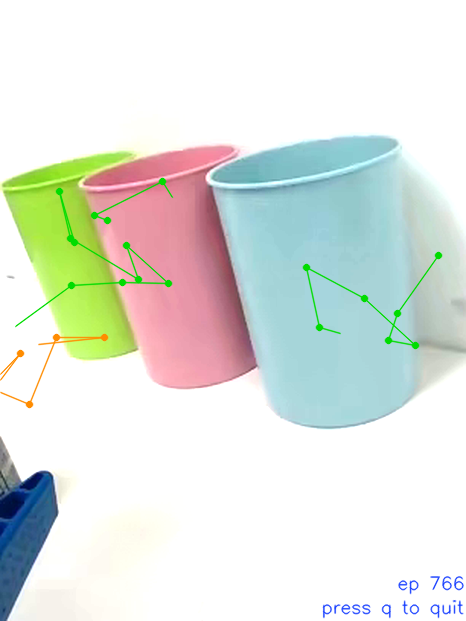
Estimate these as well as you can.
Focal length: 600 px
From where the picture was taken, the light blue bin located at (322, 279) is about 457 millimetres away.
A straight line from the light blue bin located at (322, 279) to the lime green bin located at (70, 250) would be 346 millimetres long.
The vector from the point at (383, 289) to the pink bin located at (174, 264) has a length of 204 millimetres.
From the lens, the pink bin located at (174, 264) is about 574 millimetres away.
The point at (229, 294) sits 601 millimetres from the camera.
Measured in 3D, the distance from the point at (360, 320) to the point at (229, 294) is 167 millimetres.
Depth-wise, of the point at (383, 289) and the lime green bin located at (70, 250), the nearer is the point at (383, 289).
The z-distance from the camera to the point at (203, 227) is 565 millimetres.
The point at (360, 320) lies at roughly 473 millimetres from the camera.
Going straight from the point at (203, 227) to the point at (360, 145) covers 162 millimetres.
